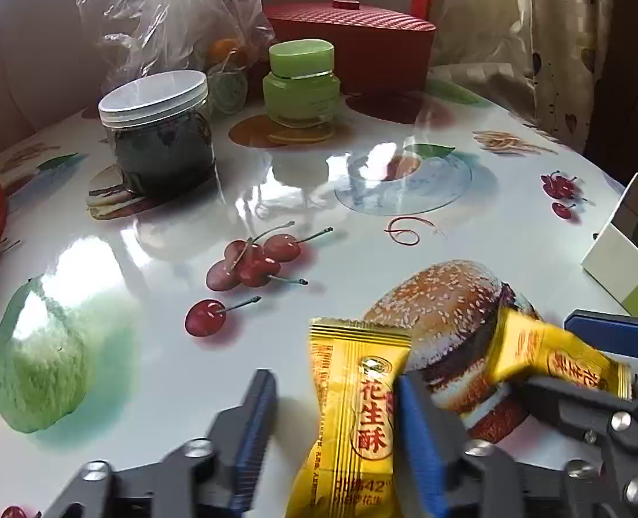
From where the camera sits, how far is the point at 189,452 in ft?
0.230

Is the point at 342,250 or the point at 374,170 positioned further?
the point at 374,170

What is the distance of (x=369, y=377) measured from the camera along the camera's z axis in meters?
0.112

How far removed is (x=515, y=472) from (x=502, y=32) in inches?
30.29

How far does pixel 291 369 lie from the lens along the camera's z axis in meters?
0.129

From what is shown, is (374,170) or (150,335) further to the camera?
(374,170)

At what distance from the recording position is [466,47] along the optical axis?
1.921 feet

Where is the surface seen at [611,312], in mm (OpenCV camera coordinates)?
(169, 27, 153)

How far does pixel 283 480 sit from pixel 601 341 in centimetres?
15.0

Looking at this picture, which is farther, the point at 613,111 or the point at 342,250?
the point at 613,111

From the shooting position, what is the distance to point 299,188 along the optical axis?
0.678 feet

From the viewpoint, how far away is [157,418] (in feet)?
0.367

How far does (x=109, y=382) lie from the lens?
119 millimetres

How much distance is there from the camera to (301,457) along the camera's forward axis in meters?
0.107

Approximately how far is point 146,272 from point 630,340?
230mm

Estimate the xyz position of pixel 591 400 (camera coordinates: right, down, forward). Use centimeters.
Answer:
(9.5, 4.7, 9.0)

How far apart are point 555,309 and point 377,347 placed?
10.6 centimetres

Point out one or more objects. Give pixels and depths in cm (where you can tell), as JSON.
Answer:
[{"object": "rubber band", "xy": [409, 232]}, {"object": "red lidded basket", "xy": [354, 41], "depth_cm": 28.6}, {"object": "green jar", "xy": [301, 81], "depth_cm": 24.0}, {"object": "white lid", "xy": [154, 95], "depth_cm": 17.7}]
